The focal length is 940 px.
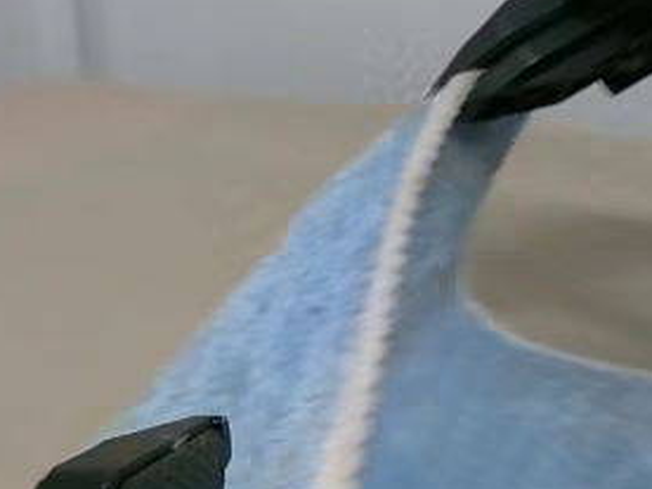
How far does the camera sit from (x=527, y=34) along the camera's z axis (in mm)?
313

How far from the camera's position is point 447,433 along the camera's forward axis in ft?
0.891

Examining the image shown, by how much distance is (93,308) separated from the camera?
0.358 m

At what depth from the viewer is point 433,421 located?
0.907 feet

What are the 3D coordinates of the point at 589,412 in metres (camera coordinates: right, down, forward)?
(0.085, 0.054, 0.289)

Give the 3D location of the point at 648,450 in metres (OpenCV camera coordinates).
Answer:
(0.097, 0.062, 0.268)

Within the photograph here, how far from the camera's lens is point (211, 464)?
3.90 inches

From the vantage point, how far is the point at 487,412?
0.938 ft

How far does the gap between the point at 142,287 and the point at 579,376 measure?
173 millimetres

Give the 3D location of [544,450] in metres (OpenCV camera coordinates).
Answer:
(0.065, 0.061, 0.269)

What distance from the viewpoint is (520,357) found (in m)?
0.321

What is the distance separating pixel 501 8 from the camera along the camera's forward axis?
1.054ft

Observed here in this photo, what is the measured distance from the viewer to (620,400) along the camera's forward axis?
11.63 inches
